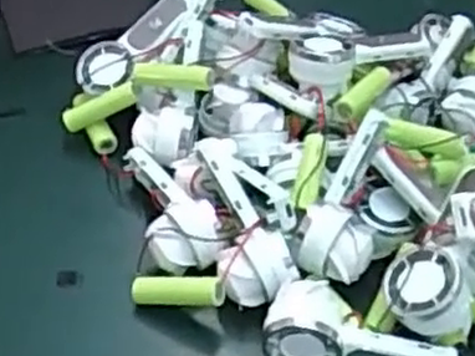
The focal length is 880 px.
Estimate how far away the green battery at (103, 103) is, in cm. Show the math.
Opposite edges: (63, 123), (135, 91)
Real size: about 5.0 cm
Apparent size = sqrt((135 - 63)^2 + (123 - 91)^2) = 79 px
Distance = focal length * real size / apparent size = 880 * 5.0 / 79 = 55.7 cm
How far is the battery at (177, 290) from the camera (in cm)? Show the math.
Opposite edges: (130, 292), (225, 292)
Real size: about 4.9 cm
Apparent size = 225 - 130 = 95 px
Distance = focal length * real size / apparent size = 880 * 4.9 / 95 = 45.4 cm
